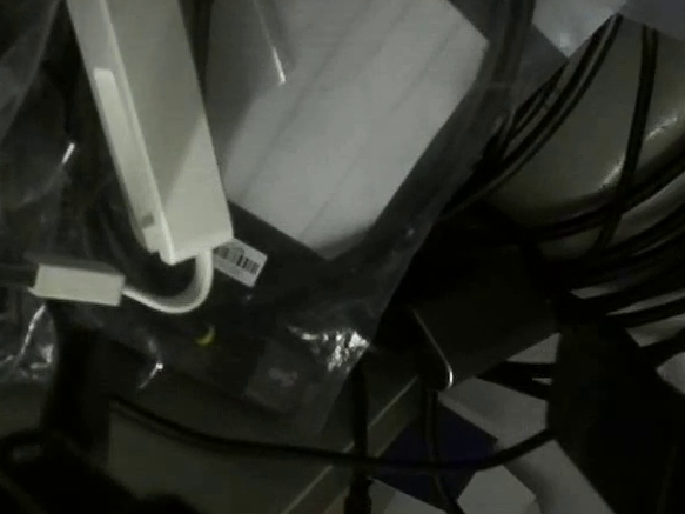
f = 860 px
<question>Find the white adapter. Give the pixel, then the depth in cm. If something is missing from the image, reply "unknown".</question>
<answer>(155,104), 18.8 cm</answer>
